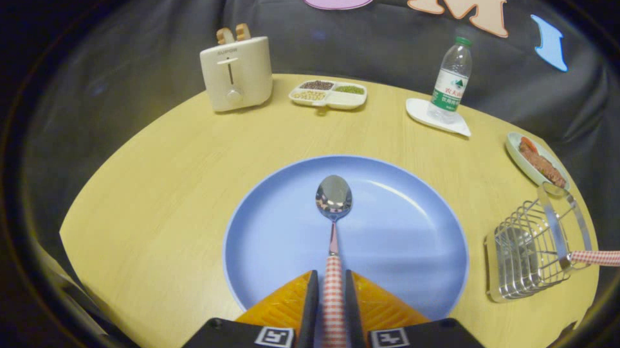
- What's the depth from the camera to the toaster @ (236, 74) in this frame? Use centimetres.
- 33cm.
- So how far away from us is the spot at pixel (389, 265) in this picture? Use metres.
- 0.16m.
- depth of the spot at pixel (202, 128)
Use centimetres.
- 36cm.
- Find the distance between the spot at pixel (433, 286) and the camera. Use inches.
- 5in.
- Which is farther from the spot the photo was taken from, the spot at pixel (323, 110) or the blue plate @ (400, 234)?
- The spot at pixel (323, 110).
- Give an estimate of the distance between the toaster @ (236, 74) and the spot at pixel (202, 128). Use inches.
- 5in.
